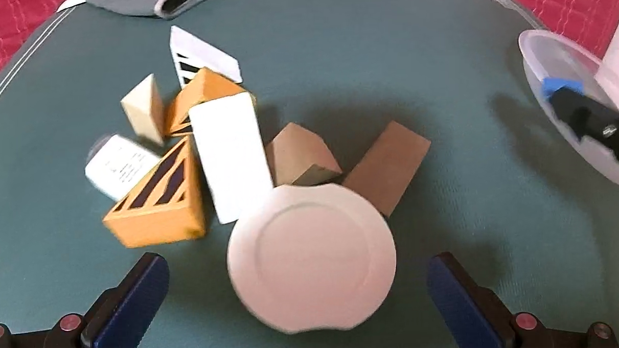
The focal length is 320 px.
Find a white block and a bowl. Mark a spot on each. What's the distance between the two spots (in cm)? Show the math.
White block: pixel (231, 156), depth: about 14.6 cm
Bowl: pixel (548, 59), depth: about 26.4 cm
Difference across the image: about 33.8 cm
Depth difference = 26.4 - 14.6 = 11.8 cm
Total distance = sqrt(difference across the image^2 + depth difference^2) = sqrt(33.8^2 + 11.8^2) = 35.8 cm
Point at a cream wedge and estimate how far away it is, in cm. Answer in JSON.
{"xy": [142, 107], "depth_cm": 15.5}
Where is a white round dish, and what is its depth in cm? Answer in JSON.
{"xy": [313, 258], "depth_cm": 12.0}
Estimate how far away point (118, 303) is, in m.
0.072
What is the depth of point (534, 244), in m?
0.143
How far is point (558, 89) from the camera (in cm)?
11.9
